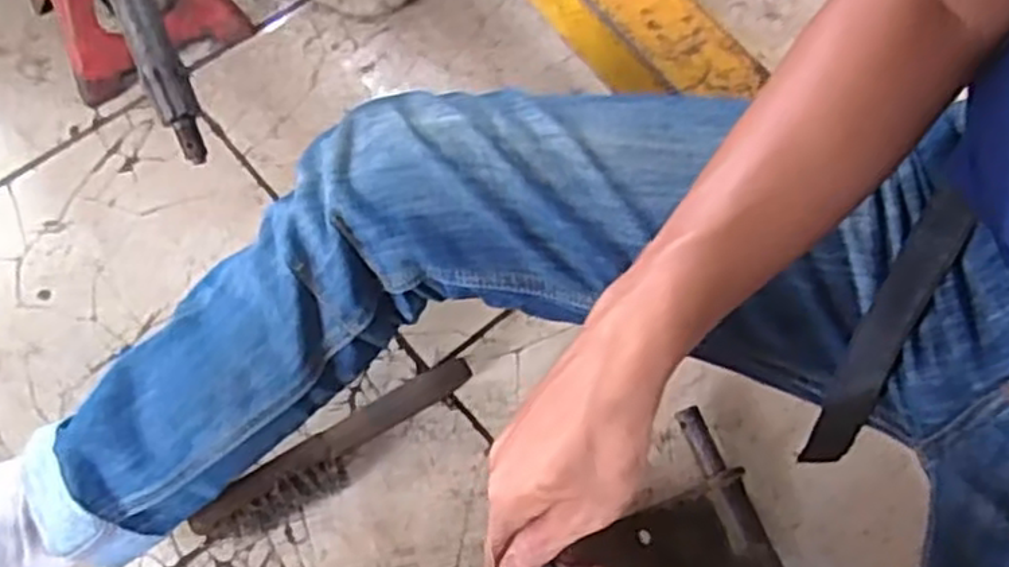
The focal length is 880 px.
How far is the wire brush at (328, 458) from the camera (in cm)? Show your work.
Edge pixels: (192, 532), (470, 368)
Real size across the view ~ 25.6 cm
Size in the image = sqrt((470 - 192)**2 + (532 - 368)**2) = 323 px
Distance = focal length * real size / size in the image = 880 * 25.6 / 323 = 69.7 cm
